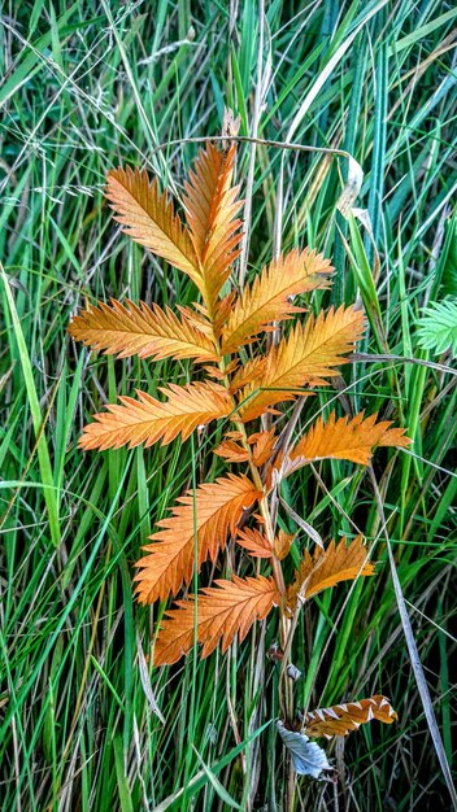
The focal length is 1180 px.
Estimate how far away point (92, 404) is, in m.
0.314
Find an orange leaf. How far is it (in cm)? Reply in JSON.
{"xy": [213, 217], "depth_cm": 27.7}
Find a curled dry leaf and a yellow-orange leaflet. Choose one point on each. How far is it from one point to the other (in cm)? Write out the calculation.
Curled dry leaf: pixel (348, 716), depth ≈ 27.5 cm
Yellow-orange leaflet: pixel (156, 417), depth ≈ 27.6 cm
Difference in the image plane ≈ 8.3 cm
Depth difference = 27.6 - 27.5 = 0.1 cm
Total distance = √(difference in the image plane² + depth difference²) = √(8.3² + 0.1²) = 8.3 cm
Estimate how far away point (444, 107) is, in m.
0.331
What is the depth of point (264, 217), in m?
0.324
